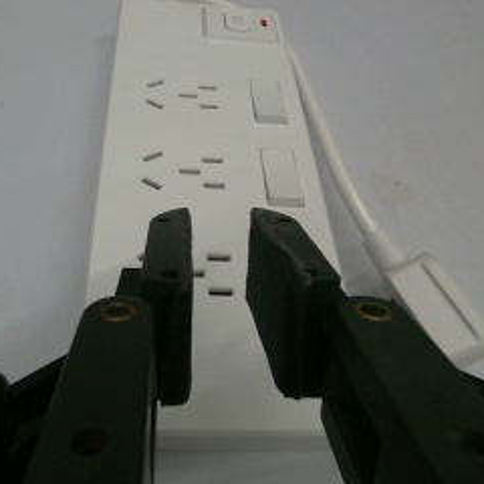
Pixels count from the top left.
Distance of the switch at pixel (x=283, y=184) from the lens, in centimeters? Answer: 16.5 cm
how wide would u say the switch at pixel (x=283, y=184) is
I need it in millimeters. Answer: 13 mm
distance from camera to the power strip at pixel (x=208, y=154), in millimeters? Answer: 173 mm
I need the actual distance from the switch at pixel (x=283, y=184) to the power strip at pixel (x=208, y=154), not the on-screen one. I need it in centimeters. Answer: 3.2 cm
